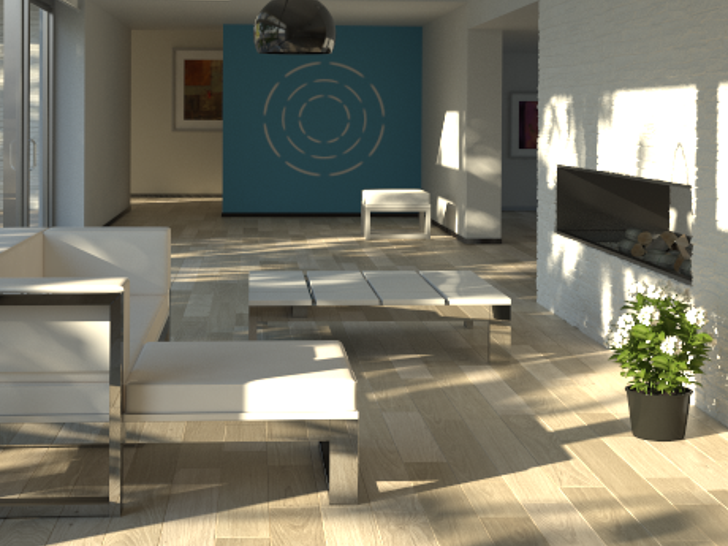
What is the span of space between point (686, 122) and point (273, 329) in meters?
2.79

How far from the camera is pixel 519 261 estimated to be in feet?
37.0

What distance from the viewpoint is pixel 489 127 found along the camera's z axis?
1268 cm

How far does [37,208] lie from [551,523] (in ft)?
27.7

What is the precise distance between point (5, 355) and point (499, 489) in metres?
1.55

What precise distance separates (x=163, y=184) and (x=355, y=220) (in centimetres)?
498

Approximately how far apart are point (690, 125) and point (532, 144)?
11670 mm

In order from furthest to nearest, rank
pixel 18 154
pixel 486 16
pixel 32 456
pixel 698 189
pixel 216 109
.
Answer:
pixel 216 109 > pixel 486 16 > pixel 18 154 > pixel 698 189 > pixel 32 456

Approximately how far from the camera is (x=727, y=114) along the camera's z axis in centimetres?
523

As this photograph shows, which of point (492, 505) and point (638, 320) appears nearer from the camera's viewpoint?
point (492, 505)

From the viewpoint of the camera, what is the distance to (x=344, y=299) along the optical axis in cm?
653

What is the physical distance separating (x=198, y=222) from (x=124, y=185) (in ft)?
5.10

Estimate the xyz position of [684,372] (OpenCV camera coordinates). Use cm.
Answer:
(116, 36, 512)

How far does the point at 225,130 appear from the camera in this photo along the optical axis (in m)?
15.9

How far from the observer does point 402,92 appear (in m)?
16.0

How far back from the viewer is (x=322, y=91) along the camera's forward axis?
15.9 m

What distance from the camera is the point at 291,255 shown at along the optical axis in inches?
460

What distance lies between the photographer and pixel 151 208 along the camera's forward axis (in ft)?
57.5

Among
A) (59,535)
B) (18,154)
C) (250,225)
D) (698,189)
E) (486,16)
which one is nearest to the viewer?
(59,535)

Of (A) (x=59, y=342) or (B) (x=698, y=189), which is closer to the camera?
(A) (x=59, y=342)

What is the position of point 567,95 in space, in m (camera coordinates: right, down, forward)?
(1.15, -1.00, 7.87)

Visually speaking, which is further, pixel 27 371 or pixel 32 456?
pixel 32 456

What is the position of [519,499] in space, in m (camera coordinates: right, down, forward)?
(0.47, 0.68, 4.32)
